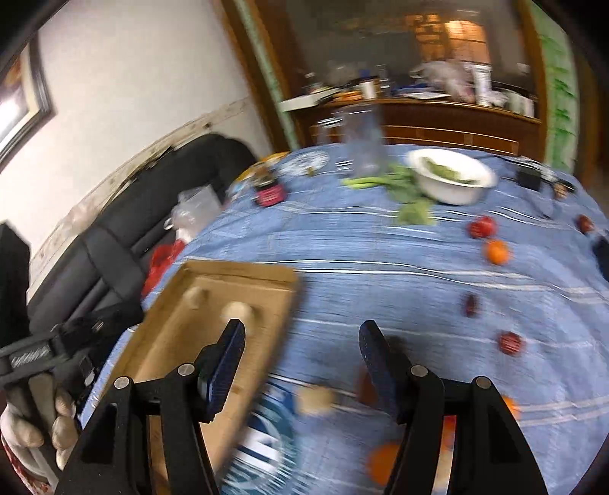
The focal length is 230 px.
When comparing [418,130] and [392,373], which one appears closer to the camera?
[392,373]

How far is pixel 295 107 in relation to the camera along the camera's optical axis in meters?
0.978

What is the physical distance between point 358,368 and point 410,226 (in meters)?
0.207

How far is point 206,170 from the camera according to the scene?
43.85 inches

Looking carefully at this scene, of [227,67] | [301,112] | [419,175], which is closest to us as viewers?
[419,175]

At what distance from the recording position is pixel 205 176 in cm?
111.1

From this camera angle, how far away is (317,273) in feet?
0.974

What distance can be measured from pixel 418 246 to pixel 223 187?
1097 millimetres

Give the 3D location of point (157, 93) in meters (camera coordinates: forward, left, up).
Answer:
(0.900, 0.845, 0.997)

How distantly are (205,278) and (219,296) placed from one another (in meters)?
0.061

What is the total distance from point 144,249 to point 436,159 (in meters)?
1.147

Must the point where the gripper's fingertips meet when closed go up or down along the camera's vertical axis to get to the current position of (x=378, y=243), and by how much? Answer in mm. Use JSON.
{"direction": "up", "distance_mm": 62}

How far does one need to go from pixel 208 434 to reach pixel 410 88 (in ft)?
4.016

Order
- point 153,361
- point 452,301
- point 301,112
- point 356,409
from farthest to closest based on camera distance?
point 301,112, point 153,361, point 452,301, point 356,409

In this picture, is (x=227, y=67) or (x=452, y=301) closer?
(x=452, y=301)

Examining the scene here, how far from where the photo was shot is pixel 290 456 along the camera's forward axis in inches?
5.95

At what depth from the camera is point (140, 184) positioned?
940 millimetres

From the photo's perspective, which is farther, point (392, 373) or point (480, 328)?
point (480, 328)

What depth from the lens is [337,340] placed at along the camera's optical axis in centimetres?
22.5

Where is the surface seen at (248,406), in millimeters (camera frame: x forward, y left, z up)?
(179, 47, -130)

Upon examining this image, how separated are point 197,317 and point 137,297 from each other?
84.2 cm

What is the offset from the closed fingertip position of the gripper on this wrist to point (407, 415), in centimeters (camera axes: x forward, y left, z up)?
(-7.4, -3.2, -1.1)

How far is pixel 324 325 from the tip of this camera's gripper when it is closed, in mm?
119

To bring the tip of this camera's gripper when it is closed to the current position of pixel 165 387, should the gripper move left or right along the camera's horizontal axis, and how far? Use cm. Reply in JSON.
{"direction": "left", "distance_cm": 4.9}

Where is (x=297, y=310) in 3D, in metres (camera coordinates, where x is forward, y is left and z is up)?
(0.261, 0.004, -0.053)

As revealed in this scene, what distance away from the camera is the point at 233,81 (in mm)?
1222

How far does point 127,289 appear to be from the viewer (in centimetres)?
85.0
